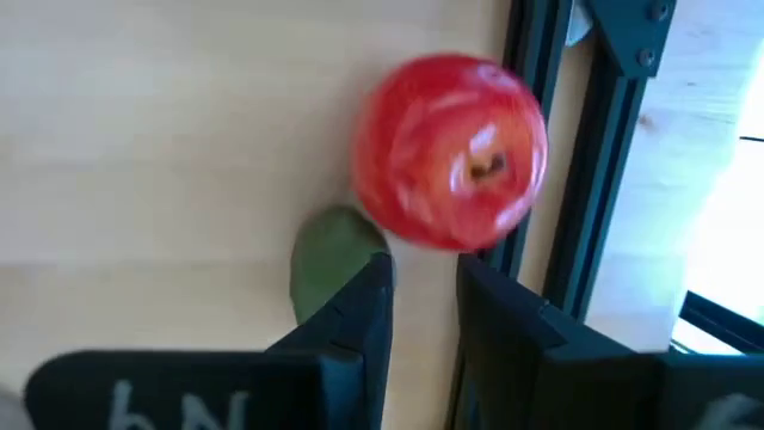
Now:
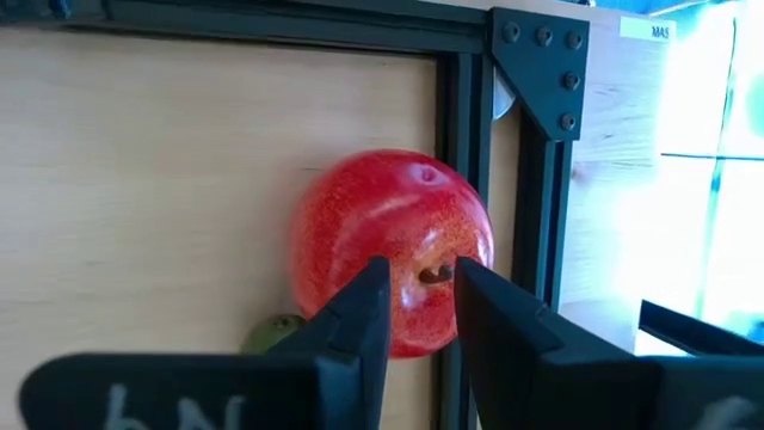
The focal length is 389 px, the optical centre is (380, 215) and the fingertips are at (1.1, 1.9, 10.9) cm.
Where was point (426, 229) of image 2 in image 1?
[484, 125]
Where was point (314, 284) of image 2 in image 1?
[374, 173]
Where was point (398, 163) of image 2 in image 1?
[464, 64]
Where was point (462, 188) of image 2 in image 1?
[526, 95]
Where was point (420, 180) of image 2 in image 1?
[485, 80]
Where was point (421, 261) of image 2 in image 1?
[474, 155]
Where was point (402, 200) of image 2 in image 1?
[465, 96]
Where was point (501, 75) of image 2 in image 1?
[581, 0]
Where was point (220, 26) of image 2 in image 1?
out of view
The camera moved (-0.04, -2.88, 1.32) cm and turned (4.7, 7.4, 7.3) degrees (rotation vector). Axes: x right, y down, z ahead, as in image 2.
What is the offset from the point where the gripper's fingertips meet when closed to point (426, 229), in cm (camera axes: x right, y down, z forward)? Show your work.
In image 1: (484, 125)
Lens distortion: small
With the camera's turn undone = (484, 125) rotated by (-4.7, -7.4, -7.3) degrees = (421, 151)
Disparity in y = 151 - 229 = -78 px
Pixels from centre = 151 - 215 = -64 px
Depth = (focal length * move down - pixels from centre * move ahead) / disparity = (389 * (-2.88) - (-64) * 1.32) / (-78) = (-1120.32 - (-84.48)) / (-78) = -1035.84 / (-78) = 13.3 cm
Right of the camera = (x - centre x) * depth / focal length = (426 - 380) * 13.3 / 389 = 1.6 cm
Down from the camera = (y - centre y) * depth / focal length = (229 - 215) * 13.3 / 389 = 0.5 cm
Offset = (right, down, depth) - fingertips = (1.6, 0.5, 13.3) - (1.1, 1.9, 10.9) = (0.5, -1.4, 2.4) cm
Is that point where the fingertips would close? no
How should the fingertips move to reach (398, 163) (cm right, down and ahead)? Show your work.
In image 1: (464, 64)
Lens distortion: small
With the camera's turn undone = (464, 64) rotated by (-4.7, -7.4, -7.3) degrees = (394, 96)
Disparity in y = 96 - 163 = -67 px
Pixels from centre = 96 - 215 = -119 px
Depth = (focal length * move down - pixels from centre * move ahead) / disparity = (389 * (-2.88) - (-119) * 1.32) / (-67) = (-1120.32 - (-157.08)) / (-67) = -963.24 / (-67) = 14.4 cm
Right of the camera = (x - centre x) * depth / focal length = (398 - 380) * 14.4 / 389 = 0.7 cm
Down from the camera = (y - centre y) * depth / focal length = (163 - 215) * 14.4 / 389 = -1.9 cm
Offset = (right, down, depth) - fingertips = (0.7, -1.9, 14.4) - (1.1, 1.9, 10.9) = (-0.4, -3.8, 3.5) cm
Is that point where the fingertips would close? no
